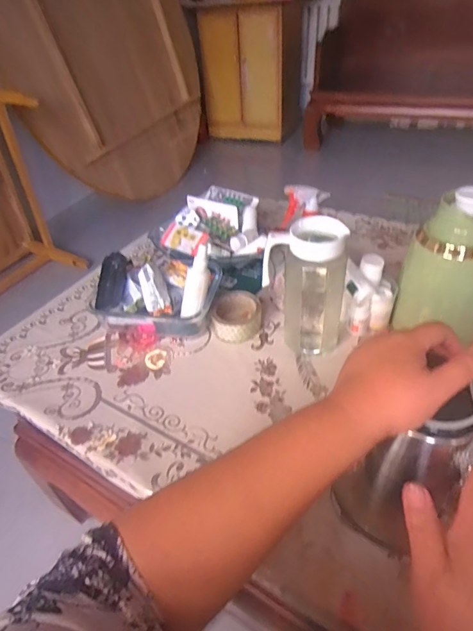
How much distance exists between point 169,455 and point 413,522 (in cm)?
32.7

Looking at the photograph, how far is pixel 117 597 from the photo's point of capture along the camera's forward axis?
26.1 cm

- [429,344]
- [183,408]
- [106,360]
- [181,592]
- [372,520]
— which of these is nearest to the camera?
[181,592]

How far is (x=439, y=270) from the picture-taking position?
57.9 centimetres

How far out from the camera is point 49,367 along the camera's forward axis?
2.204 ft

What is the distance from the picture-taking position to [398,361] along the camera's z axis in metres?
0.33

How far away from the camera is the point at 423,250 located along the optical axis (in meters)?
0.58

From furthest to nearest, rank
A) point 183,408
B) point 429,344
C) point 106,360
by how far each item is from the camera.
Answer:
point 106,360, point 183,408, point 429,344

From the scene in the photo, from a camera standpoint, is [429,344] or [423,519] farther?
[429,344]

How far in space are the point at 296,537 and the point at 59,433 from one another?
0.35m

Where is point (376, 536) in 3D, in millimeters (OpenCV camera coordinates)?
(146, 230, 421)

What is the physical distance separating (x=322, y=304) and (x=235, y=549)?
0.38 metres

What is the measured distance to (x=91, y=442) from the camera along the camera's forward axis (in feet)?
1.80

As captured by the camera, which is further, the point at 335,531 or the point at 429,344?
the point at 335,531

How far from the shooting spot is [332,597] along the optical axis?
0.40 metres

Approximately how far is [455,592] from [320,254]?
0.38m

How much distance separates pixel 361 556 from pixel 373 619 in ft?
0.18

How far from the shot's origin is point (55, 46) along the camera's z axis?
66.03 inches

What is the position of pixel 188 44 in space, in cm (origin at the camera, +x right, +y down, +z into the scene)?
(-26.7, -151.2, 225.5)

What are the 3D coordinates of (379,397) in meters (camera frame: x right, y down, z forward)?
(0.114, 0.065, 0.320)

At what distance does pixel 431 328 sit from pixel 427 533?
6.64 inches

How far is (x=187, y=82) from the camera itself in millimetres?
2332

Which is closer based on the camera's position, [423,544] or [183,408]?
[423,544]
